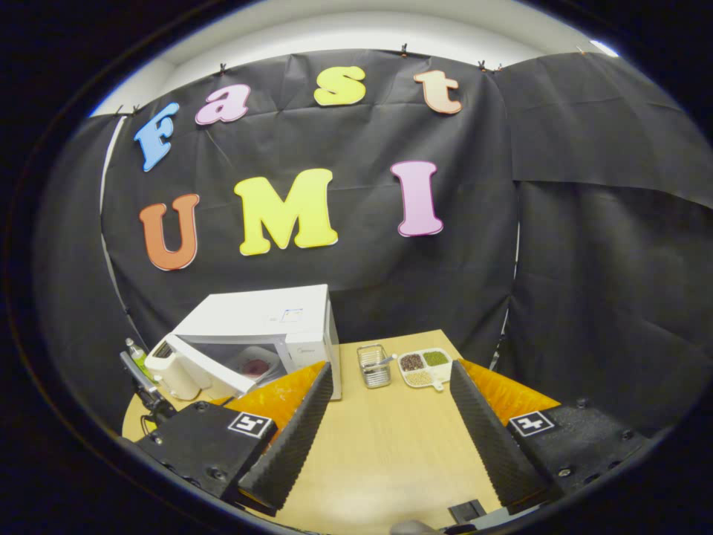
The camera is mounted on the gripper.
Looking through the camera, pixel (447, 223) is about 85 centimeters away.
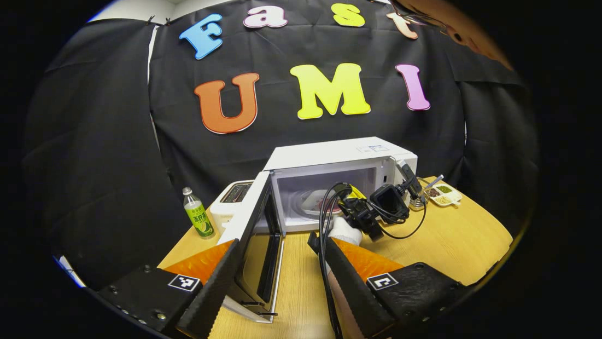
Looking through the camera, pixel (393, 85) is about 66 centimeters away.
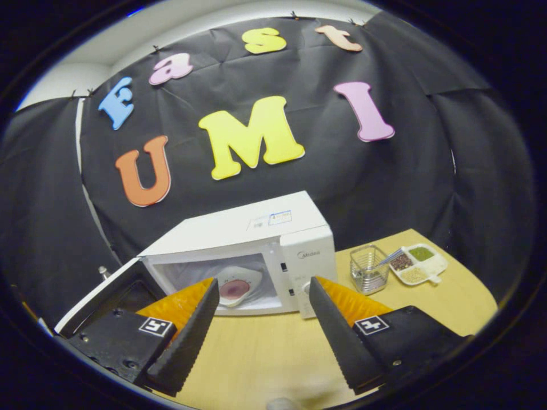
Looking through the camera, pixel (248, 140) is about 66 centimeters away.
